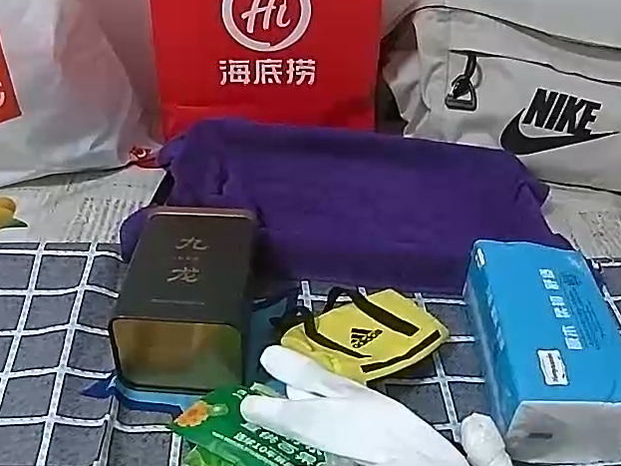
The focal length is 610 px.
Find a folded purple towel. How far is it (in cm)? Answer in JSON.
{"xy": [353, 203], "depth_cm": 55.6}
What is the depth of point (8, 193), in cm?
57.4
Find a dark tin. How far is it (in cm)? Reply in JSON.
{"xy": [188, 300], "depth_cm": 35.7}
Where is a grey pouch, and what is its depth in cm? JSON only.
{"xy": [541, 103], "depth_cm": 56.8}
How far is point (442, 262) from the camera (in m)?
0.441
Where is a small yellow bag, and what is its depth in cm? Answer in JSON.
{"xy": [366, 332], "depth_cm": 39.9}
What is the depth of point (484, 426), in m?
0.305
